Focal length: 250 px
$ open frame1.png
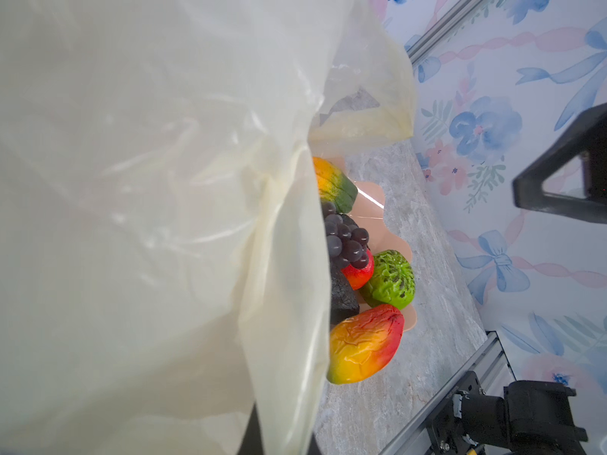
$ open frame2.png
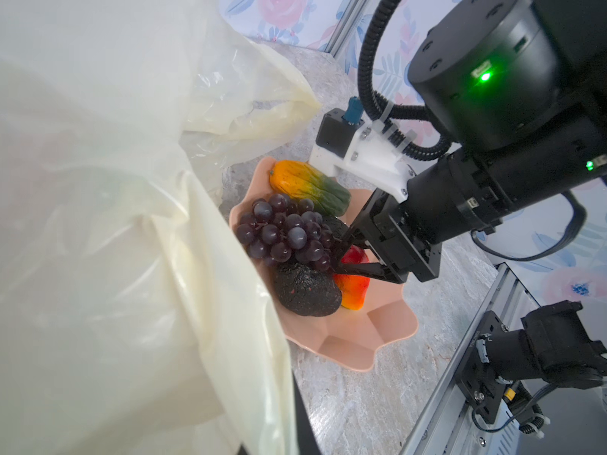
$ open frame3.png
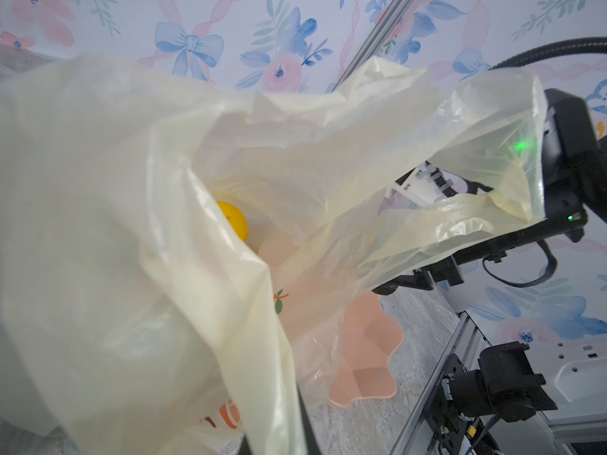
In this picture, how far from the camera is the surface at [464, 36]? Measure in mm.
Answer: 692
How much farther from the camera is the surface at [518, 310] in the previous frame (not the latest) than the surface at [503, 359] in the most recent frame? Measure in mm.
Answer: 155
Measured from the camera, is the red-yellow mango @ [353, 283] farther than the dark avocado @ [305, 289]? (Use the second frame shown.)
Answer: Yes.
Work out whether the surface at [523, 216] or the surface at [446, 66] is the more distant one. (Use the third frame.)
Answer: surface at [446, 66]
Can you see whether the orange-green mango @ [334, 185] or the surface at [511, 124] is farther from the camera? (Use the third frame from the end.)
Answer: surface at [511, 124]
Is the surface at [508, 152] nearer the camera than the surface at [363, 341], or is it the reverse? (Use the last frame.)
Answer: surface at [508, 152]
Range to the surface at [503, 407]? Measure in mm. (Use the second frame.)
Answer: 406
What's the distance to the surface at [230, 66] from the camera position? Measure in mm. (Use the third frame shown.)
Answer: 599
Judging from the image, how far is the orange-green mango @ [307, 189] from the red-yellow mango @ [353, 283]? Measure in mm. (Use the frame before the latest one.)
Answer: 117
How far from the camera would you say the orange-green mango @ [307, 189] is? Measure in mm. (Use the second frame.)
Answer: 313
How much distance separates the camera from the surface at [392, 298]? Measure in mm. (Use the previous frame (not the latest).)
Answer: 334
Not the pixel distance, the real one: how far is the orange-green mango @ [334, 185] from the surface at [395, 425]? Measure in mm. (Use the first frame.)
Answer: 313
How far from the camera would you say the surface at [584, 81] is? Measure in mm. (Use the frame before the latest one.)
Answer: 128
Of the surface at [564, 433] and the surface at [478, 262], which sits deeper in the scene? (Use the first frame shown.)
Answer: surface at [478, 262]
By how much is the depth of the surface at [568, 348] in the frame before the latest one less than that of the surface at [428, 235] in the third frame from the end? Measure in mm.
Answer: 265
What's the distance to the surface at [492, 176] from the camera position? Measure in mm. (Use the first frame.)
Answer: 678
